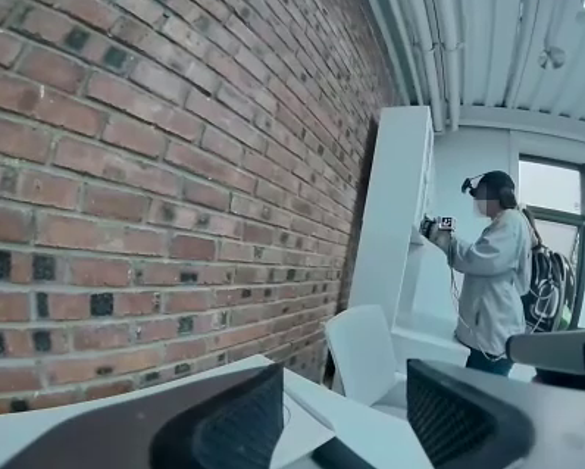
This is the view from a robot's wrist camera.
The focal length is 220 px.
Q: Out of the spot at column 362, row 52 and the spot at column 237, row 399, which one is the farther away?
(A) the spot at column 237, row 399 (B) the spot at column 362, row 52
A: B
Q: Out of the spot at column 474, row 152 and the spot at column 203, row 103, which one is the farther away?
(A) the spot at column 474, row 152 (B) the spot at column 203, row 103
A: A
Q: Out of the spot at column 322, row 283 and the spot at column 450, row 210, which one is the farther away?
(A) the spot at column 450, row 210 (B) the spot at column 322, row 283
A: A
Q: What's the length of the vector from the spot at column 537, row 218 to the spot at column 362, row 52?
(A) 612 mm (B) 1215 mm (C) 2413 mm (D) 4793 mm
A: C
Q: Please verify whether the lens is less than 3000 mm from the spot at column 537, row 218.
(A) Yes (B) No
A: A
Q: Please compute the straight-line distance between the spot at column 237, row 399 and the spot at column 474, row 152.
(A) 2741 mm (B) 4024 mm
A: A
